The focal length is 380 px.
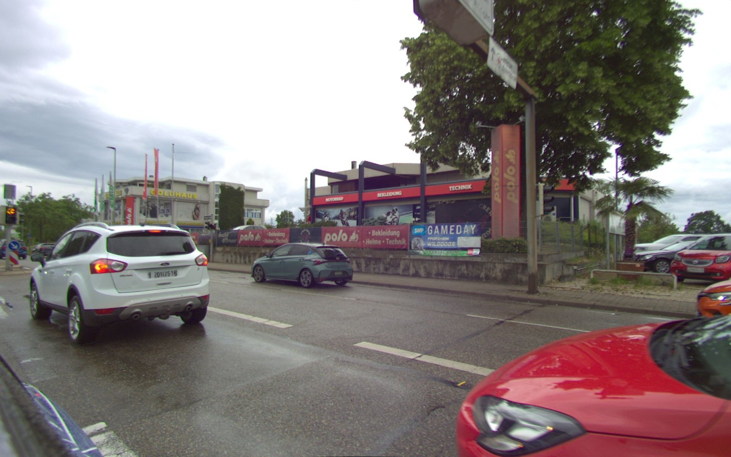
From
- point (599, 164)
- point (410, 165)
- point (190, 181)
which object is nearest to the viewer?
point (599, 164)

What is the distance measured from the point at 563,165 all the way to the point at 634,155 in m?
3.60

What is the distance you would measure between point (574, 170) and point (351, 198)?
22910 mm

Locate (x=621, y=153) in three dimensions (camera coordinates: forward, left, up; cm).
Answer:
(1702, -1170, 322)

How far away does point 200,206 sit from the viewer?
72.3 metres

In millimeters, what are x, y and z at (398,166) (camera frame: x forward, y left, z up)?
(42794, -4380, 6600)

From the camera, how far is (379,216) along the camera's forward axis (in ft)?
122

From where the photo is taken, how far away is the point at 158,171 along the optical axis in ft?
109

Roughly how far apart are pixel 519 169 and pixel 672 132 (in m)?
5.90

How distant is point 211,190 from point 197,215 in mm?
5199

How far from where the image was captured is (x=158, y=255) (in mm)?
5453

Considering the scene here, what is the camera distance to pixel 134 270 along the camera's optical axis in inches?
203

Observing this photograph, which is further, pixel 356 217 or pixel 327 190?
pixel 327 190

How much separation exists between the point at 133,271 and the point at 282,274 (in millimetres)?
7681

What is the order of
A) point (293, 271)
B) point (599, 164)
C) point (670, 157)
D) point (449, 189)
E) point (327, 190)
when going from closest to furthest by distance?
1. point (293, 271)
2. point (670, 157)
3. point (599, 164)
4. point (449, 189)
5. point (327, 190)

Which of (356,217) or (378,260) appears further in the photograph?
(356,217)

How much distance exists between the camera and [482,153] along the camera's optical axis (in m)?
21.0

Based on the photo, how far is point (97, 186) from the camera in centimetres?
4545

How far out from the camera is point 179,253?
18.6ft

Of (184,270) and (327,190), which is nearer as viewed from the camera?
(184,270)

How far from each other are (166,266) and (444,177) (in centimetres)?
3962

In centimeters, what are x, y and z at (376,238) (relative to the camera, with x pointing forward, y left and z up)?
(1635, -72, -46)

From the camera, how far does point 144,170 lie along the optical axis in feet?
111
